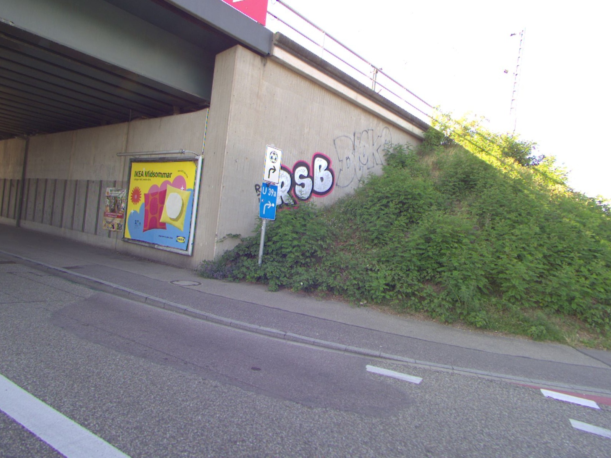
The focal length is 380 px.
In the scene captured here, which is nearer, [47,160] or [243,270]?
[243,270]

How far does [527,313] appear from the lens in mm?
7813

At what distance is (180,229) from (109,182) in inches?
194

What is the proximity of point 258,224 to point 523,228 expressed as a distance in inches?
269

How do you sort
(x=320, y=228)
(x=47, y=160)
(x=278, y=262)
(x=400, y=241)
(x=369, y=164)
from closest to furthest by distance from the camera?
(x=400, y=241), (x=278, y=262), (x=320, y=228), (x=369, y=164), (x=47, y=160)

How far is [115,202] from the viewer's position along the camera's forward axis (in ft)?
44.3

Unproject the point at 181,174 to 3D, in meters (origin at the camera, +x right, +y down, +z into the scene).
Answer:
(-3.65, -1.55, 11.17)

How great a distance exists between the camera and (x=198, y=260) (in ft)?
34.7

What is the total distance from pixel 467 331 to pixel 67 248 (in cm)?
1289

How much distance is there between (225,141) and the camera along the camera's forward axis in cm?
1030

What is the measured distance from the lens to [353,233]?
11.1 m

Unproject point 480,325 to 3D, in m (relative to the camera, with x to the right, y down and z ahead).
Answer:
(3.26, 1.73, 6.98)

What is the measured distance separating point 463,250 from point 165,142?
30.4 ft

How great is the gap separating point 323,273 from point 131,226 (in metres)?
7.21

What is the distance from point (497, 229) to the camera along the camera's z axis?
983cm

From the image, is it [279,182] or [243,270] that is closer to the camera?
[243,270]

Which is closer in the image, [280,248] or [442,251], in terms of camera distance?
[442,251]

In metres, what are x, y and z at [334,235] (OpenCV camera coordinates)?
(0.87, 0.19, 11.23)

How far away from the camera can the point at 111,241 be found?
1362cm

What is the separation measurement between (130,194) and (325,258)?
24.5 feet

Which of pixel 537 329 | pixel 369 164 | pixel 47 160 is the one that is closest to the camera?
pixel 537 329

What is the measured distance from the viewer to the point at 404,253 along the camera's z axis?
28.8ft

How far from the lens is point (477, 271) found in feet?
26.2
